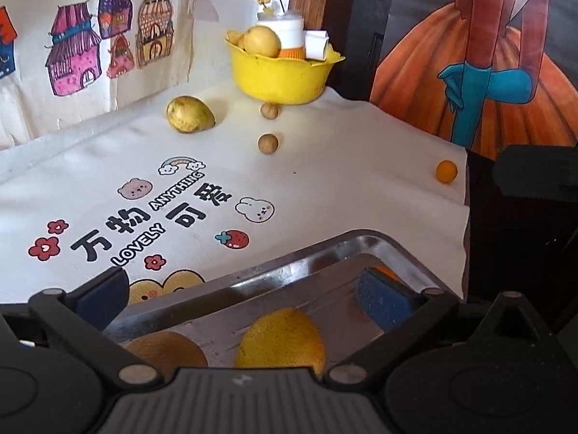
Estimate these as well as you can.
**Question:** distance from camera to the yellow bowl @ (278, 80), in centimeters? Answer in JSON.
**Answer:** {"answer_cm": 57.0}

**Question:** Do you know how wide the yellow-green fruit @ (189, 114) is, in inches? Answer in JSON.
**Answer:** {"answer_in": 2.4}

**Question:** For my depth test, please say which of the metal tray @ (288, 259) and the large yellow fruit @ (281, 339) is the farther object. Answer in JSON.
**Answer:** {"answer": "metal tray"}

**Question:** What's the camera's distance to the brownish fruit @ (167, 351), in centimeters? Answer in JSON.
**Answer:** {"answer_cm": 18.9}

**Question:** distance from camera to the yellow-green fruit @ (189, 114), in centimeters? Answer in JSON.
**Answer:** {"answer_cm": 47.6}

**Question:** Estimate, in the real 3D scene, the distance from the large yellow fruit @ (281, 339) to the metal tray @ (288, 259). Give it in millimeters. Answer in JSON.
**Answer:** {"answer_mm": 106}

